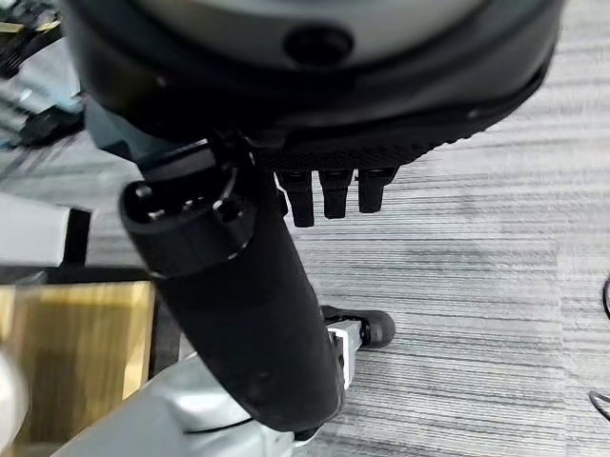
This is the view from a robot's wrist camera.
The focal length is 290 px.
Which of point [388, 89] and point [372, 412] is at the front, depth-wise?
Checking point [388, 89] against point [372, 412], the one with less depth is point [388, 89].
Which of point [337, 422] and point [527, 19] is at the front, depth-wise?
Checking point [337, 422] against point [527, 19], the one with less depth is point [527, 19].
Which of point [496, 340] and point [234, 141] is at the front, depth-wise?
Checking point [496, 340] against point [234, 141], the one with less depth is point [234, 141].
